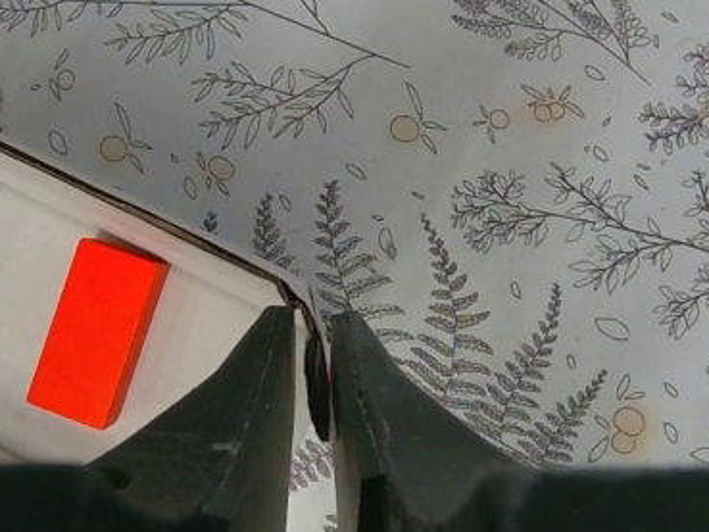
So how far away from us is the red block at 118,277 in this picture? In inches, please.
9.3
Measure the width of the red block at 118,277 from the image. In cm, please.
2.6
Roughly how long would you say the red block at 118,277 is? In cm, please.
5.1
